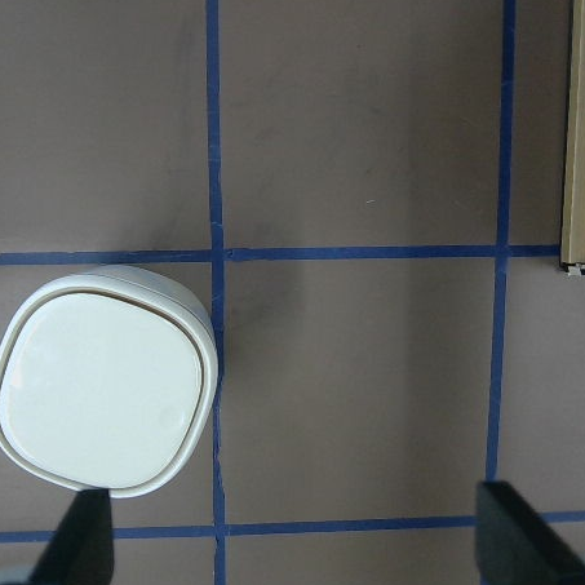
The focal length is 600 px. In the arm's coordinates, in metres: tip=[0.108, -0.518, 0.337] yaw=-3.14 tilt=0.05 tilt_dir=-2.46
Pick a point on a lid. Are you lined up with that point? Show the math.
Lid: pixel (101, 394)
Where the gripper would land: (246, 326)
Offset right in the picture ≈ -0.092 m
Offset up in the picture ≈ -0.021 m
Picture right, in the arm's axes = (cos(yaw), sin(yaw)) = (cos(-3.14), sin(-3.14)) = (-1.000, -0.002)
Picture up, in the arm's axes = (-sin(yaw), cos(yaw)) = (0.002, -1.000)
Move = offset right × picture right + offset up × picture up = -0.092 × (-1.000, -0.002) + (-0.021) × (0.002, -1.000) = (0.092, 0.021) m
Goal = tip + move = (0.108, -0.518) + (0.092, 0.021) = (0.200, -0.497) m
Distance to move = √(0.092² + 0.021²) = 0.094 m
Lined up (within 0.02 m)? 0.094 ≥ 0.02, so no
